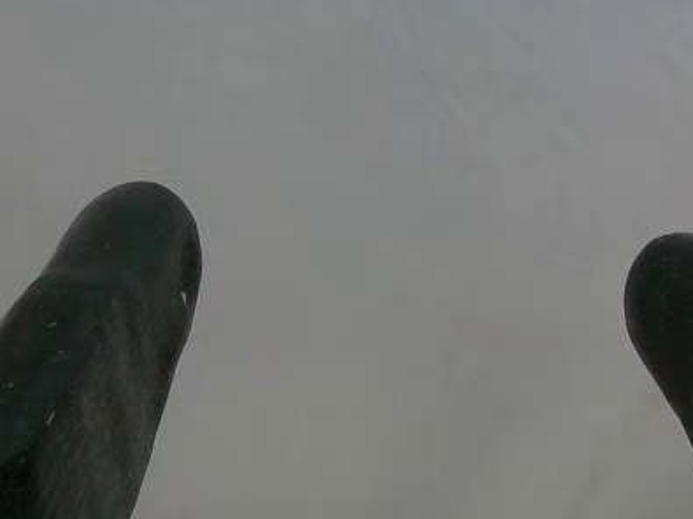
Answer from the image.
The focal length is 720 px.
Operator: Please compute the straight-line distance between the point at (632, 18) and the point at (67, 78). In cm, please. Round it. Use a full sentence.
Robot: The actual distance between the point at (632, 18) and the point at (67, 78) is close to 25 cm.
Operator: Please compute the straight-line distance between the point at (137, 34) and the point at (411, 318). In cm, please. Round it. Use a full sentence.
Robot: The actual distance between the point at (137, 34) and the point at (411, 318) is close to 24 cm.
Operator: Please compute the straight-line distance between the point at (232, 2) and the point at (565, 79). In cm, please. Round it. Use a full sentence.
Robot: The actual distance between the point at (232, 2) and the point at (565, 79) is close to 16 cm.
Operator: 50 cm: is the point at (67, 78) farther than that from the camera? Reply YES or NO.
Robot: NO
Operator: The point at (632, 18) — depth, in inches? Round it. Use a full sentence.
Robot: In this image, the depth of the point at (632, 18) is roughly 13 in.
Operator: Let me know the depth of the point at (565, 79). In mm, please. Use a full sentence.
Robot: The point at (565, 79) is at a depth of 338 mm.
